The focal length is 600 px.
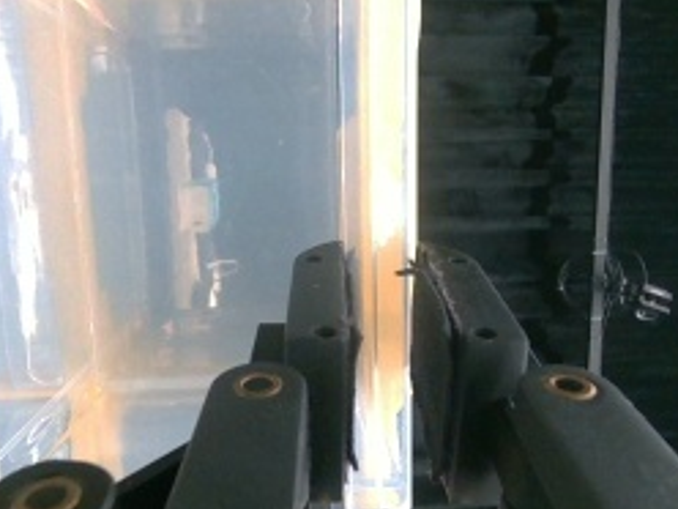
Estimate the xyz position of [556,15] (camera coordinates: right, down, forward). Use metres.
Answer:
(0.732, -0.806, 2.038)

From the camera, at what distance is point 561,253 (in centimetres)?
207.5

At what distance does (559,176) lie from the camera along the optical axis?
205.6 cm

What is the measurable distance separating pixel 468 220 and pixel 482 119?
0.341 metres

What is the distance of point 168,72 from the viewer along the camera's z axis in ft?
0.615

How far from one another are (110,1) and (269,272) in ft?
0.314

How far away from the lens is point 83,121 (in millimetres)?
185

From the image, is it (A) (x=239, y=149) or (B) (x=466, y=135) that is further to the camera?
(B) (x=466, y=135)

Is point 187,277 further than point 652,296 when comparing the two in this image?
No

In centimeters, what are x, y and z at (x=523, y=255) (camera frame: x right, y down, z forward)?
(63.6, 0.6, 206.0)

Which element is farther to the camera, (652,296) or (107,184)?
(652,296)

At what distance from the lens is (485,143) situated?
2.022m

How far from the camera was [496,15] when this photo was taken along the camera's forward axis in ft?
6.619

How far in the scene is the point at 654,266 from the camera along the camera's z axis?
2097mm

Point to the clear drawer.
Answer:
(165,198)

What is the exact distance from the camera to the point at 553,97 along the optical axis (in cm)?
204.3

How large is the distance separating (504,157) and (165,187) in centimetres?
196.2

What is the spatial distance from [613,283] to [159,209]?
2102mm
